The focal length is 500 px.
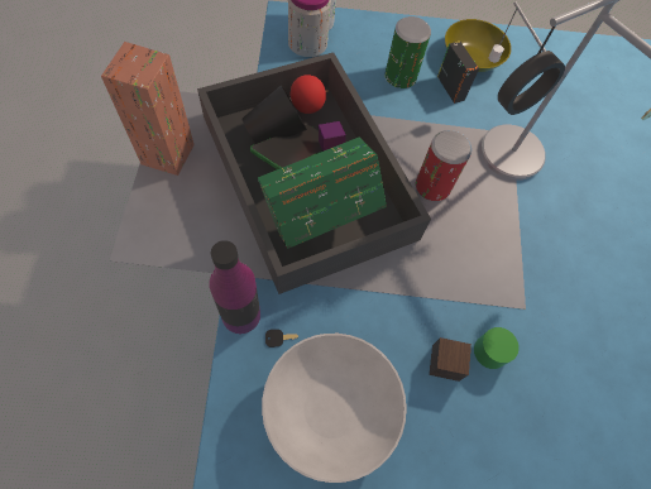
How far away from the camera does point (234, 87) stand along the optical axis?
0.90m

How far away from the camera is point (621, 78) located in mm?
1069

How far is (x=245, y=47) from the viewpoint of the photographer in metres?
1.87

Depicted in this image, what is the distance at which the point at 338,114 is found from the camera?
971mm

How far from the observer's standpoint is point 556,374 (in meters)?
0.78

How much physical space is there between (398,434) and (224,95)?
63.4cm

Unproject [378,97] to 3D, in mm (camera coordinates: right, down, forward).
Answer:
(105, -289, 1001)

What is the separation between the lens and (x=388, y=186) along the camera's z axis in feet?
2.90

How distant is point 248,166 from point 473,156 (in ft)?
1.38

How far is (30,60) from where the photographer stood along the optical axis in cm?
178.0

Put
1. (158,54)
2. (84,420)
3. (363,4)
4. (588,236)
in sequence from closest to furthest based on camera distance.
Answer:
1. (158,54)
2. (588,236)
3. (84,420)
4. (363,4)

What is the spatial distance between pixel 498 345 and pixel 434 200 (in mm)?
280

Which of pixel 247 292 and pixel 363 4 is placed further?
pixel 363 4

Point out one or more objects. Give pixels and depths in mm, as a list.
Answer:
- bowl [479,41]: 1074 mm
- block [450,359]: 730 mm
- box [458,72]: 960 mm

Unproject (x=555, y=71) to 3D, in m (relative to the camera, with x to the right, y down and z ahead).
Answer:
(0.323, -0.243, 0.709)

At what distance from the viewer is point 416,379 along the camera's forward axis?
760 millimetres

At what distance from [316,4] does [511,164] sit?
46.1 centimetres
